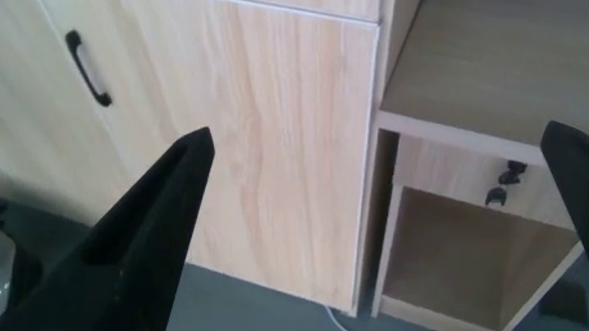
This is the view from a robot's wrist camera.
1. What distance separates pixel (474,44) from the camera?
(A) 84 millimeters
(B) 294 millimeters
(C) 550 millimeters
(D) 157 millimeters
C
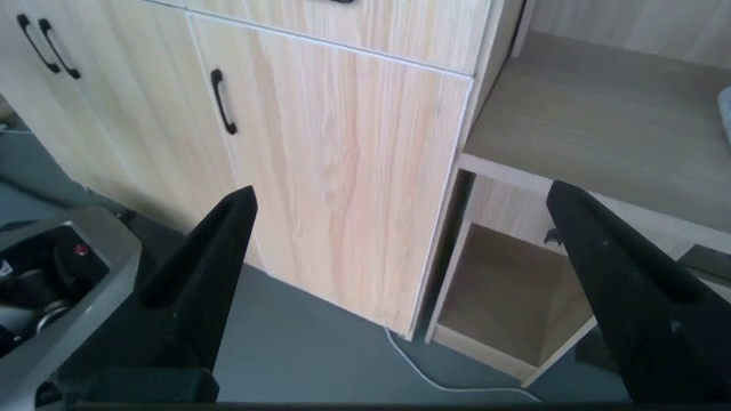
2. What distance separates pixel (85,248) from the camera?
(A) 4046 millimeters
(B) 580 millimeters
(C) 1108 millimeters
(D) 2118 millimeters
C
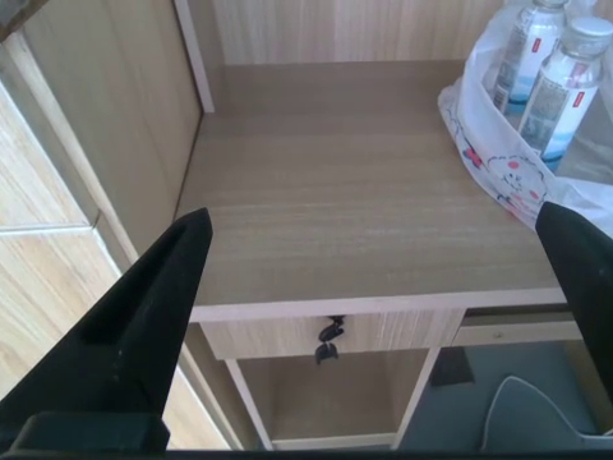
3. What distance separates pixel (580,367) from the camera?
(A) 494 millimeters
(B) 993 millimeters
B
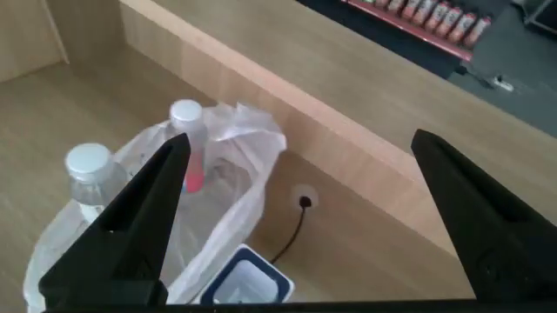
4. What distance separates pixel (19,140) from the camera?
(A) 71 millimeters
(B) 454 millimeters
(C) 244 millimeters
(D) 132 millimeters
B
